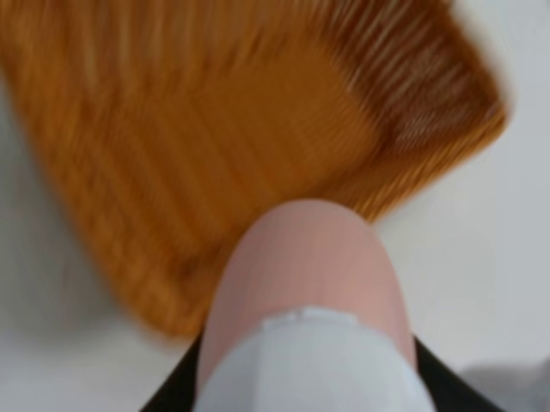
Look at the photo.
Locate the basket with one point. If it isn't there, say "absent".

column 216, row 129

Depth estimate for the spot at pixel column 363, row 131, please.

418 mm or so.

